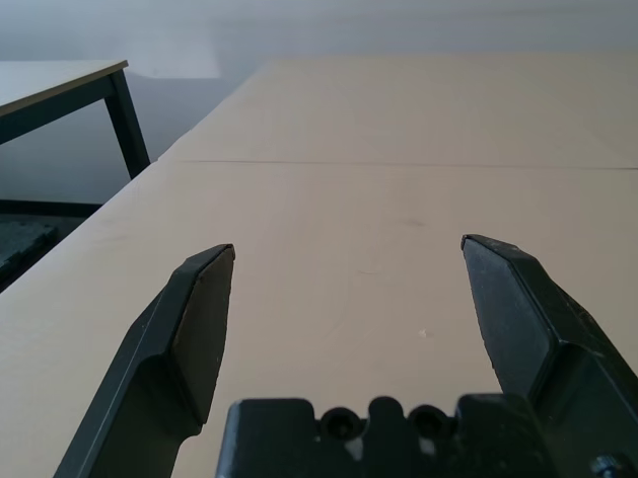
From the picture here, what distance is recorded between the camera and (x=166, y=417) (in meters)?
0.083

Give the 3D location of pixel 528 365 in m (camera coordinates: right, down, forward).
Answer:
(0.044, 0.027, 0.083)

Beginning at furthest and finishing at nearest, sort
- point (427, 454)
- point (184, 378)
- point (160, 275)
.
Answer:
point (160, 275) → point (184, 378) → point (427, 454)

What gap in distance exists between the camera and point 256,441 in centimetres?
6.1

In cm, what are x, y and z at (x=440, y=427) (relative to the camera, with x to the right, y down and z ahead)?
(1.9, 2.9, 6.2)

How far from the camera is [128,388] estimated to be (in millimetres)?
71

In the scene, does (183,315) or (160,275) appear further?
(160,275)

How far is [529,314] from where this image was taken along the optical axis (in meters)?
0.085

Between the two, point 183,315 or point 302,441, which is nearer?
point 302,441

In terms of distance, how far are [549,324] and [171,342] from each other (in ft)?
0.246

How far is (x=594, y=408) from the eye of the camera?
7.1cm

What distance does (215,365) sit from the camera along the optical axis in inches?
3.99

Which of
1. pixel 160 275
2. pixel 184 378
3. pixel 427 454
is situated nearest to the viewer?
pixel 427 454

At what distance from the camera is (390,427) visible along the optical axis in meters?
0.061

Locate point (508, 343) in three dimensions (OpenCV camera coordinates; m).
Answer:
(0.044, 0.025, 0.093)

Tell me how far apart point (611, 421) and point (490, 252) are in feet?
0.154

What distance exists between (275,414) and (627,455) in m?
0.057

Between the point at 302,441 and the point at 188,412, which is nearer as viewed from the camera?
the point at 302,441

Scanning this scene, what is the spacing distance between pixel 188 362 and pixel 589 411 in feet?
0.258

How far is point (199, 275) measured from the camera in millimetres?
99

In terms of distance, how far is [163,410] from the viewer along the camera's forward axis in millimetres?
82

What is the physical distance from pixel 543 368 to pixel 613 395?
13 millimetres
